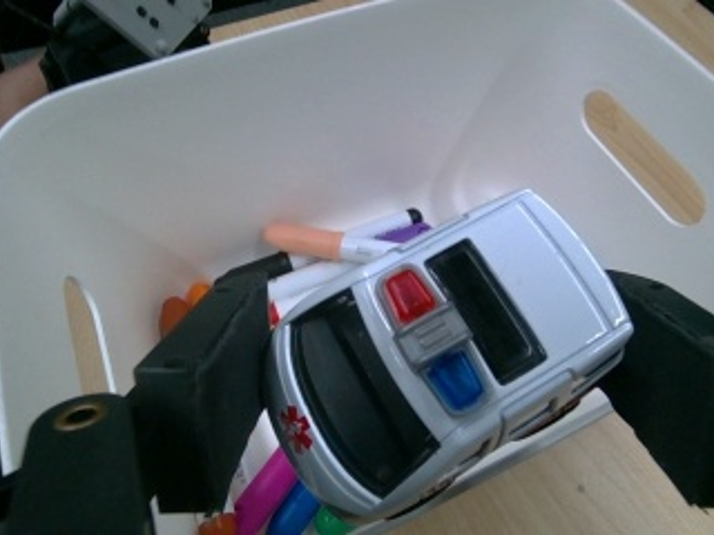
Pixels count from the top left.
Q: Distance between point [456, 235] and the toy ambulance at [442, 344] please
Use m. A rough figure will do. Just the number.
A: 0.02
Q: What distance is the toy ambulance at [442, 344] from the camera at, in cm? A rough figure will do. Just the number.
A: 7
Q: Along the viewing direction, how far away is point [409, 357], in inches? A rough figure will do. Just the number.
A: 3
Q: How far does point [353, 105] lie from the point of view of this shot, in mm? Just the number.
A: 244
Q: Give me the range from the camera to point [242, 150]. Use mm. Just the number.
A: 237
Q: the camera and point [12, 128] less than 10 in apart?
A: yep
